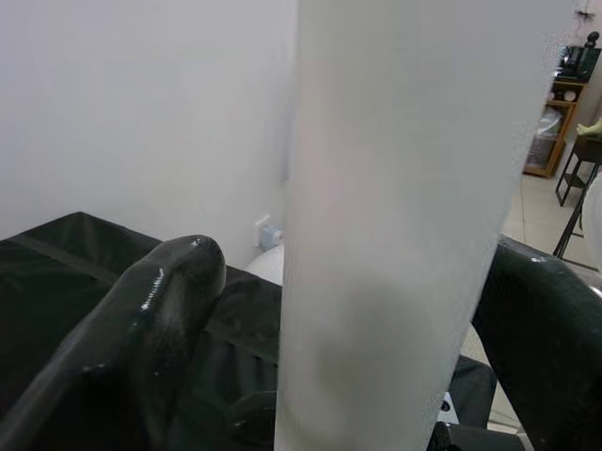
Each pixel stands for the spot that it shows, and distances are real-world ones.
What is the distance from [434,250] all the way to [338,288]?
1.7cm

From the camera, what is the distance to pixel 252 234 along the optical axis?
1.056 m

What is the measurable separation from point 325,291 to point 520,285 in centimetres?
3.7

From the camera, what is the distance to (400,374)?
2.77 inches

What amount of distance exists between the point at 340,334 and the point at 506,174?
0.124 feet

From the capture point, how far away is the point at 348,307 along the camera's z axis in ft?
0.214

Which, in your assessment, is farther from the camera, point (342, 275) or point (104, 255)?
point (104, 255)

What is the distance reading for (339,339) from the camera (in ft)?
0.224

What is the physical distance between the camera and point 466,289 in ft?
0.215

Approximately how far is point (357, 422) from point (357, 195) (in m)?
0.047

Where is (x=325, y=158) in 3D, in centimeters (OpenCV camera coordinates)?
(0.3, -1.0, 5.8)

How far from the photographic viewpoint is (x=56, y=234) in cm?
54.4

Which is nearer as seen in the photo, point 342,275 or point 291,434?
point 342,275

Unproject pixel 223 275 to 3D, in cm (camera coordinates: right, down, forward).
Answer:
(-2.0, 1.3, 9.6)

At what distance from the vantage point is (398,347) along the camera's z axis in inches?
2.65

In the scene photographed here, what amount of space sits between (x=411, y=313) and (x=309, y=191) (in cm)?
2.7

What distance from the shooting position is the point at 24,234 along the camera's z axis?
1.764 feet

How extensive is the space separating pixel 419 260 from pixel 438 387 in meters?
0.033

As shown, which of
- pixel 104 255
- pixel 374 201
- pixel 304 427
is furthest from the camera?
pixel 104 255

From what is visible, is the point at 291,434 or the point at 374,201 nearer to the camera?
the point at 374,201

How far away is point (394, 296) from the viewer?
0.207ft

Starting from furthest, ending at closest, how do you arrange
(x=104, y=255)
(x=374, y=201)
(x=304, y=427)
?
1. (x=104, y=255)
2. (x=304, y=427)
3. (x=374, y=201)

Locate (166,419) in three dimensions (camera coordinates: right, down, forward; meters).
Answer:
(-0.023, 0.033, 0.064)
